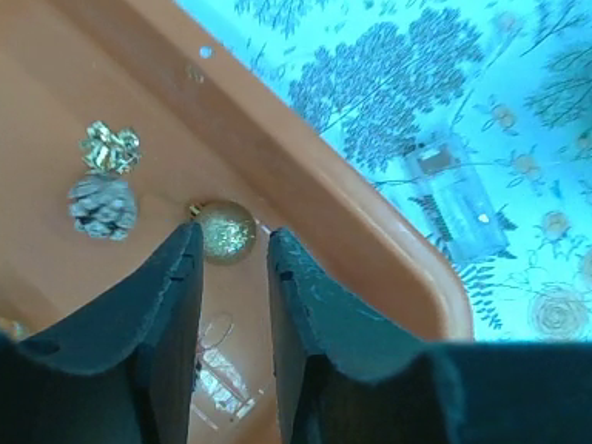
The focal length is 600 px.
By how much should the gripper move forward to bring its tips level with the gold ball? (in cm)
11.7 centimetres
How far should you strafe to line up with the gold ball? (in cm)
0.8 centimetres left
